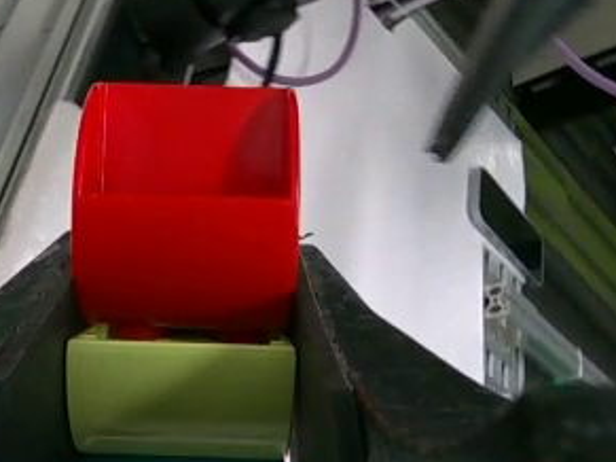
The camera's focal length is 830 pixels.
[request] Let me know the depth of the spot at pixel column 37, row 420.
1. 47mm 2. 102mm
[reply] 2
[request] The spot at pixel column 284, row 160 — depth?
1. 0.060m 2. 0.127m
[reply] 2
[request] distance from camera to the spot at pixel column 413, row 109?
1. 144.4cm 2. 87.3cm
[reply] 2
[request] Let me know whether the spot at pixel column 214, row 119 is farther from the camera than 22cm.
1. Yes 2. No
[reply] 2
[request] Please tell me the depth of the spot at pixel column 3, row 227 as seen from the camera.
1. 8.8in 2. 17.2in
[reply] 2
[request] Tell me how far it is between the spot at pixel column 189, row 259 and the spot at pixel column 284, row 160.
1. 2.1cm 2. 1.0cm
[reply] 1
